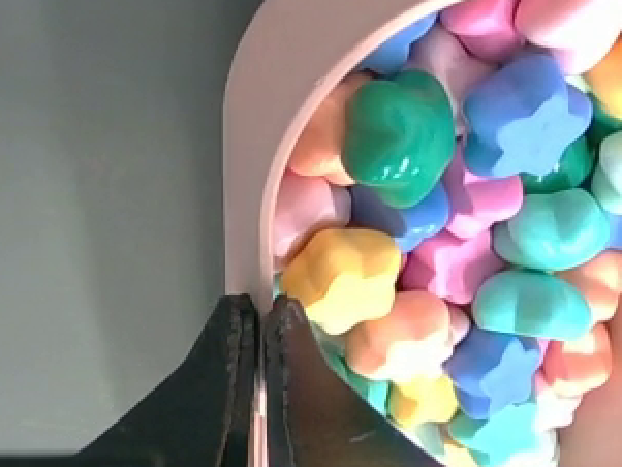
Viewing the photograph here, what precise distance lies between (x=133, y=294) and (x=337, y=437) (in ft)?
0.432

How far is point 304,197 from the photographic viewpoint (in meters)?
0.155

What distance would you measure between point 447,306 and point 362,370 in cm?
2.3

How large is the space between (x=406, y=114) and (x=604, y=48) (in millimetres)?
39

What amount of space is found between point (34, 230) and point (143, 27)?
0.055m

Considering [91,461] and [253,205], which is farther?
[253,205]

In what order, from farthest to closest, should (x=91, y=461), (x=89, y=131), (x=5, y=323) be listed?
(x=5, y=323) > (x=89, y=131) > (x=91, y=461)

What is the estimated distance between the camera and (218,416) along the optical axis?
3.49 inches

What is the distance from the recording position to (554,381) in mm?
207

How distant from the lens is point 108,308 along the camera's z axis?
0.676 ft

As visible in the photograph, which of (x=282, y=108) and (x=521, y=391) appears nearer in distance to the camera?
(x=282, y=108)

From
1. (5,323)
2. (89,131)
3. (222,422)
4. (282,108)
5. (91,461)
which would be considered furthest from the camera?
(5,323)

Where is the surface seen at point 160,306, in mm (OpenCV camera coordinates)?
(-40, 19, 211)

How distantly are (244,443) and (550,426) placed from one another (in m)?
0.155

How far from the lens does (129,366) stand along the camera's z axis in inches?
8.63

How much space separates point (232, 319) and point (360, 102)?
0.044 m

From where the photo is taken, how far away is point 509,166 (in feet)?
0.490

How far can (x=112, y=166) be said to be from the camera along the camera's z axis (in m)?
0.183

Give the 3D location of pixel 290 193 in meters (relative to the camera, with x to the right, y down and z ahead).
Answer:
(-0.004, -0.008, 0.155)

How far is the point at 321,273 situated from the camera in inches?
5.97

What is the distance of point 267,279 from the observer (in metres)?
0.130

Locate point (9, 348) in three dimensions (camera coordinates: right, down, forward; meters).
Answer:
(-0.078, 0.029, 0.203)

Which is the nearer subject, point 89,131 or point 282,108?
point 282,108
